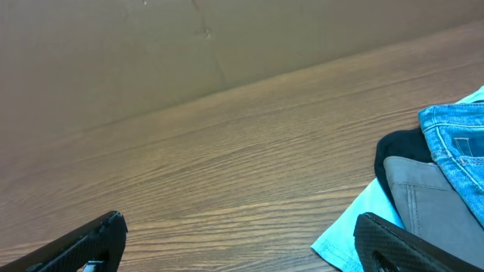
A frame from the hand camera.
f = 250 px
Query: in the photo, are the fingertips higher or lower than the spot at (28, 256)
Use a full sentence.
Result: In the photo, the fingertips appear higher than the spot at (28, 256).
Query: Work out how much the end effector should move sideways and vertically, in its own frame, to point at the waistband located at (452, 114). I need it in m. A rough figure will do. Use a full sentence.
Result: To center the waistband located at (452, 114) on the tool axis, the gripper moves 0.25 m right and 0.03 m down.
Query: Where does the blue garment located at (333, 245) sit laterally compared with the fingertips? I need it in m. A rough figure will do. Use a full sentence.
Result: The TCP must translate sideways to align with the blue garment located at (333, 245), by 0.09 m right.
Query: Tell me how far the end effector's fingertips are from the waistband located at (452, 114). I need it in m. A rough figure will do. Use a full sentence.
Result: From the fingertips, the distance to the waistband located at (452, 114) comes to 0.33 m.
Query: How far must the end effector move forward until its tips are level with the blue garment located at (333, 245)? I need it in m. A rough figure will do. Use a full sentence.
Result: Moving straight along its axis, the tool tip reaches the level of the blue garment located at (333, 245) after 0.10 m.
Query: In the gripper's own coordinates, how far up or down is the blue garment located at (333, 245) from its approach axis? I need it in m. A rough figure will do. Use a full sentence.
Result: Measured in the wrist cam image, the blue garment located at (333, 245)'s vertical distance from the end effector's aim line is 0.12 m down.
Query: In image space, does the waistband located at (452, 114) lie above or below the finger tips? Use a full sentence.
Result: In the camera image, the waistband located at (452, 114) is above the finger tips.
